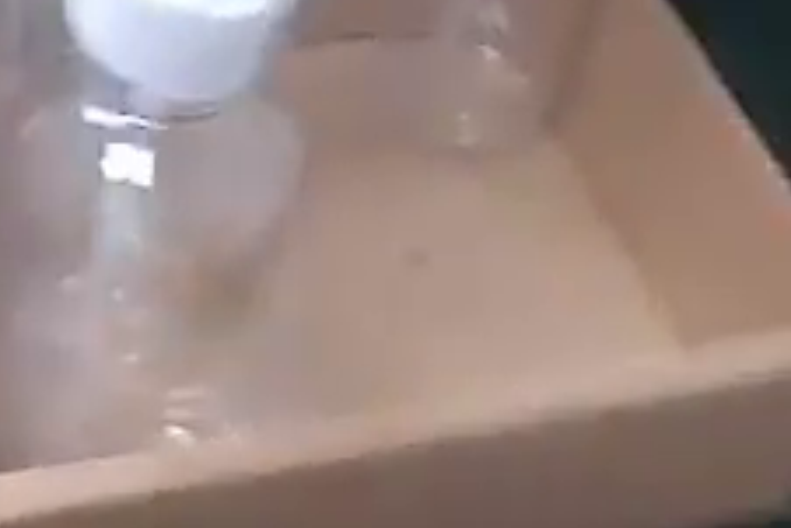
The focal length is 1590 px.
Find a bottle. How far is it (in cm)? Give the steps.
Pixel: (162, 155)
Endpoints: (62, 80), (287, 115)
Size in pixels = √((287 - 62)² + (115 - 80)²) = 228 px
Actual size ≈ 2.9 cm
Distance from the camera = focal length · actual size / size in pixels = 1590 · 2.9 / 228 = 20.2 cm
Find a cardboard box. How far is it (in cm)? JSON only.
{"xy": [596, 340], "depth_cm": 32.9}
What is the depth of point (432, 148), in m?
0.356
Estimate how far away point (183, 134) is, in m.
0.205
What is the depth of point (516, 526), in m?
0.279
